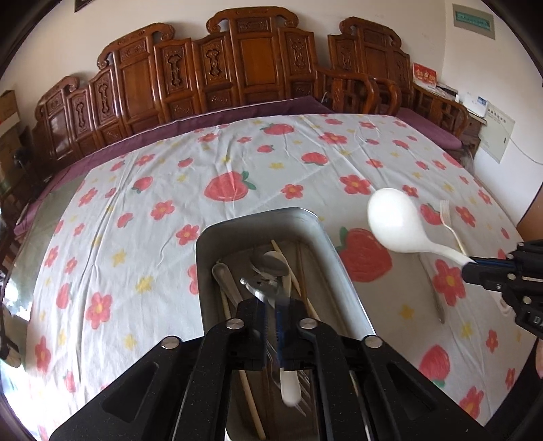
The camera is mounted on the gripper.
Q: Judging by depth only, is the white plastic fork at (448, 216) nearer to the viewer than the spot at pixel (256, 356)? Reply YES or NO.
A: NO.
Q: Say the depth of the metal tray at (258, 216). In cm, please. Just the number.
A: 21.3
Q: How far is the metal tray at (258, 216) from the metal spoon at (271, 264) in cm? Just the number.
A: 5.3
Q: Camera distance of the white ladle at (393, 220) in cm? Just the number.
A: 14.1
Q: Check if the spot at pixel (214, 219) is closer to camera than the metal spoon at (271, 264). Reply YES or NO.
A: NO.
